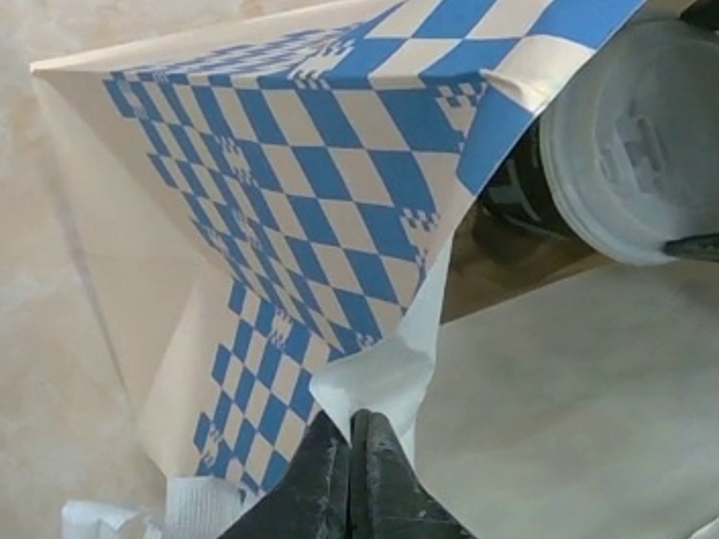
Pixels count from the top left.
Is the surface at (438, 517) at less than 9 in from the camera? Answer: Yes
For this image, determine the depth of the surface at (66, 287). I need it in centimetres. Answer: 40.5
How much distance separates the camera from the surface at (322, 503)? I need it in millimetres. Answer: 101
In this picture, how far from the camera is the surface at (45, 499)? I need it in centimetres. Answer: 35.0
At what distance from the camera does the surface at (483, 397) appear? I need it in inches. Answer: 14.7
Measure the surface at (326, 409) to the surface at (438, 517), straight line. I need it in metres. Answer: 0.044
